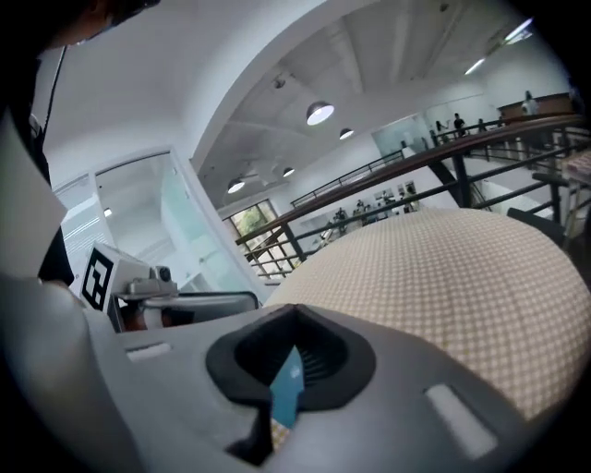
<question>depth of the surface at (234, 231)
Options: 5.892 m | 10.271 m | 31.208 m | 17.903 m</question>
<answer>5.892 m</answer>
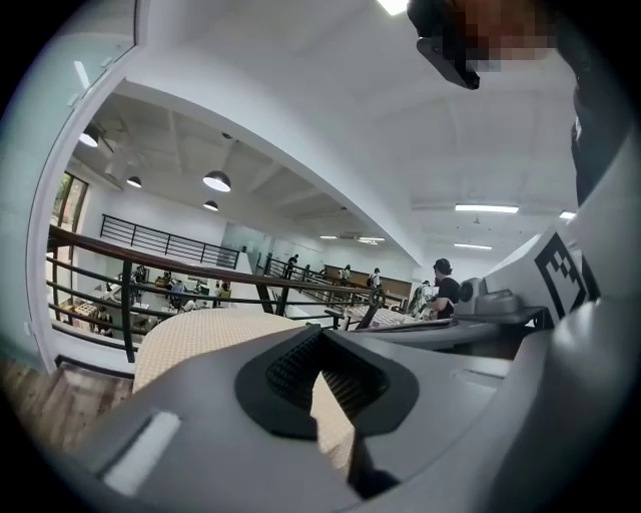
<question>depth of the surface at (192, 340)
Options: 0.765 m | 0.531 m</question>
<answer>0.531 m</answer>
